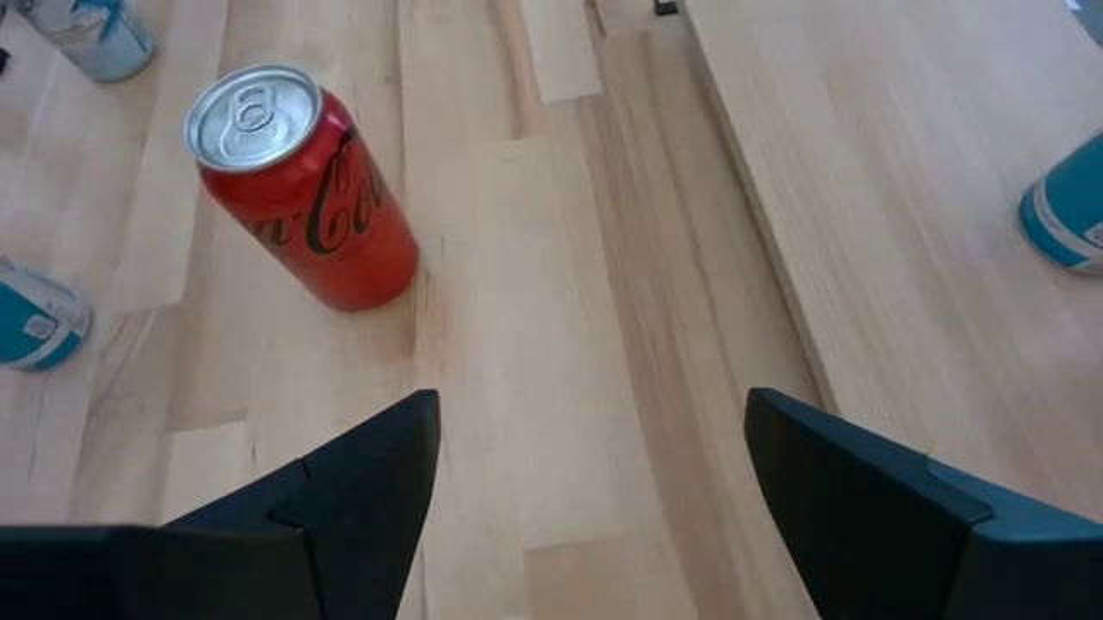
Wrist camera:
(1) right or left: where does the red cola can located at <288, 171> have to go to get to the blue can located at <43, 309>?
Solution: left
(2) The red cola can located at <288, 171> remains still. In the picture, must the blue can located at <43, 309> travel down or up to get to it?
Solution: up
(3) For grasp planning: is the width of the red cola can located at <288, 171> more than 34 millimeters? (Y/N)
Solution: Y
